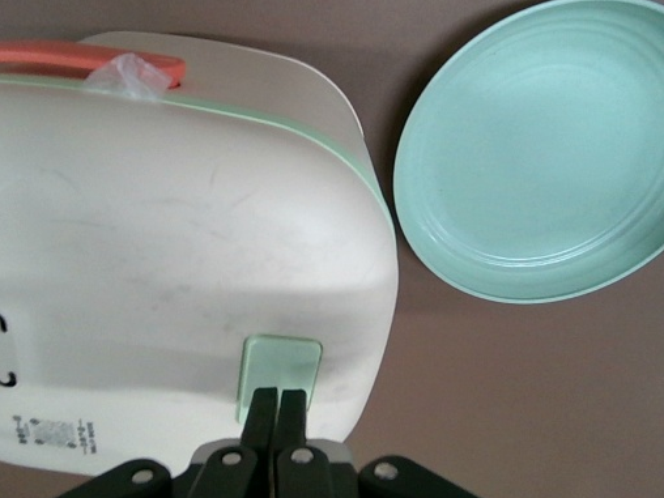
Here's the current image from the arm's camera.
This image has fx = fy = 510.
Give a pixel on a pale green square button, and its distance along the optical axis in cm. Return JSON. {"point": [285, 357], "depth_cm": 16.7}
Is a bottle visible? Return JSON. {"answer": false}
